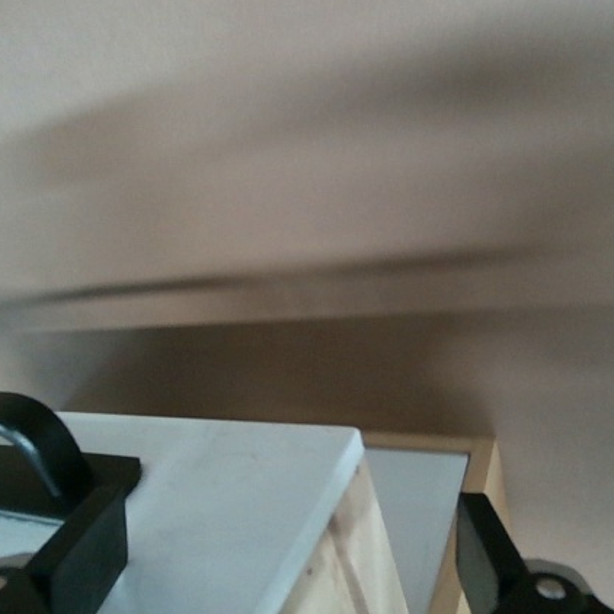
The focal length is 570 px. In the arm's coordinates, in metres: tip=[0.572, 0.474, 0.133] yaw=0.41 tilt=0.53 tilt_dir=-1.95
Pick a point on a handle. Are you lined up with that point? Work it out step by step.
Handle: pixel (21, 419)
Spot straight below the gripper: (296, 502)
Error right in the image ~ -0.075 m
Error up in the image ~ 0.026 m
Image right, in the arm's axes = (cos(yaw), sin(yaw)) = (cos(0.41), sin(0.41)) = (0.917, 0.399)
Image up, in the arm's axes = (-sin(yaw), cos(yaw)) = (-0.399, 0.917)
Move = error right * image right + error up * image up = -0.075 * (0.917, 0.399) + 0.026 * (-0.399, 0.917) = (-0.079, -0.006) m
New position = tip + move = (0.572, 0.474) + (-0.079, -0.006) = (0.493, 0.468) m
Distance to move = sqrt((-0.079)**2 + (-0.006)**2) = 0.079 m
Lined up (within 0.02 m)? 0.079 >= 0.02, so no
